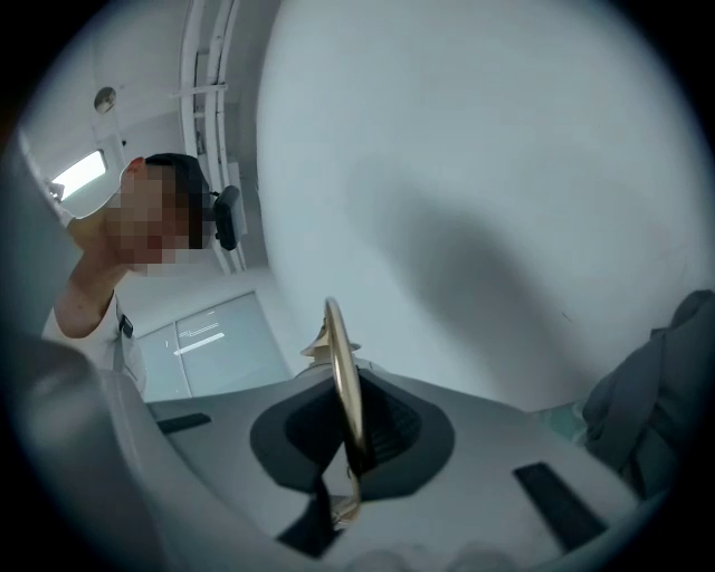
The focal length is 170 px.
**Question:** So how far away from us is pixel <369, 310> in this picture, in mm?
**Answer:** 537 millimetres

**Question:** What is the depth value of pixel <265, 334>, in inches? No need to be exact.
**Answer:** 63 inches

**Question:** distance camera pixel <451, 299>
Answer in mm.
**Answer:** 289 millimetres

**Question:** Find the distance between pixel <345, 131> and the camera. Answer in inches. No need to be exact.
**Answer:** 13 inches

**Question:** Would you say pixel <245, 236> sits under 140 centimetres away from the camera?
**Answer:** no

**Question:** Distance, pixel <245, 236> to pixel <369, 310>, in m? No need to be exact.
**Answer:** 1.98 metres

